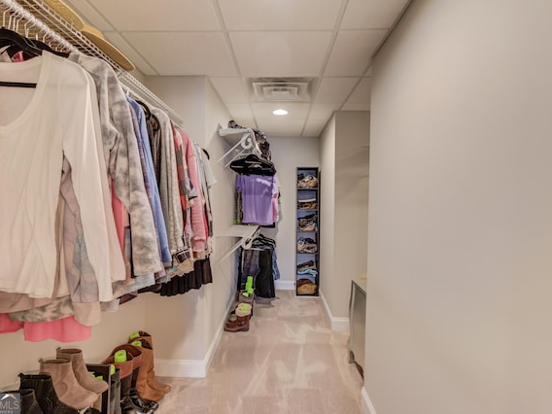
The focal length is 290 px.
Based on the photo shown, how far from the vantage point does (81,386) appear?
4.32 feet

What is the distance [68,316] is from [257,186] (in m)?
2.62

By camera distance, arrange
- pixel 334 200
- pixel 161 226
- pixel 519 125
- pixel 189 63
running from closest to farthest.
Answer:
pixel 519 125 → pixel 161 226 → pixel 189 63 → pixel 334 200

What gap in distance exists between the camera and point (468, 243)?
0.94 meters

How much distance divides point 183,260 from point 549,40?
4.75ft

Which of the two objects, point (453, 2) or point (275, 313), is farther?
point (275, 313)

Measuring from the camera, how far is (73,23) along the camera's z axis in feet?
3.46

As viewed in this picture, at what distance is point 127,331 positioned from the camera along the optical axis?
6.80 feet

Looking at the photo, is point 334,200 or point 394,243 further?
point 334,200

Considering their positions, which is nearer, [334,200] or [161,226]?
[161,226]

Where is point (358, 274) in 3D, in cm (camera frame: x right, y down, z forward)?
(87, 72, 311)

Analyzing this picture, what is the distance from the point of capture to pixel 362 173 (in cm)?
311

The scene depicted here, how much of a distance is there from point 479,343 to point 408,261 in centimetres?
52

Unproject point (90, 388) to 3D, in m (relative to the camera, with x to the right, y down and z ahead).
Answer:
(-0.88, 0.86, 1.35)

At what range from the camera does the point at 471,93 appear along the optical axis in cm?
94

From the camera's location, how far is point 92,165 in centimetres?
87

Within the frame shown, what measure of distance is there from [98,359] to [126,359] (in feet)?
0.53

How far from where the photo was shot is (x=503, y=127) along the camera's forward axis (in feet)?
2.62

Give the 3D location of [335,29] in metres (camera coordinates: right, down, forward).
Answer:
(0.32, -0.97, 1.59)

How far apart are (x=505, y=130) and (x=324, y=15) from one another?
107 centimetres

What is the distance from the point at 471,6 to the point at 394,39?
0.68 meters

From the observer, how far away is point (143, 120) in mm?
1175

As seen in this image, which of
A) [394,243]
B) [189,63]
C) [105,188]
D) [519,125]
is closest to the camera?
[519,125]
